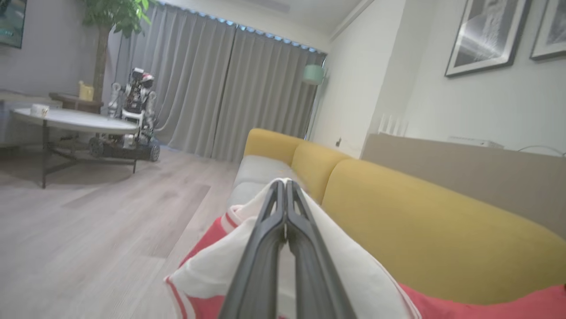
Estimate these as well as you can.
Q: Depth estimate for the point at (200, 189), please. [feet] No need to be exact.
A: 7 ft
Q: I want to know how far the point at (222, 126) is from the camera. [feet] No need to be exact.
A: 11 ft
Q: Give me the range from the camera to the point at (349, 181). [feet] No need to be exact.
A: 4 ft
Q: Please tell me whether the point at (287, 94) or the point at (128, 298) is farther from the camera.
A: the point at (287, 94)
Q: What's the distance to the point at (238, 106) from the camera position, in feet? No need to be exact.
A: 11 ft
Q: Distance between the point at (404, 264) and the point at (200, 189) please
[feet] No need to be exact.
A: 6 ft
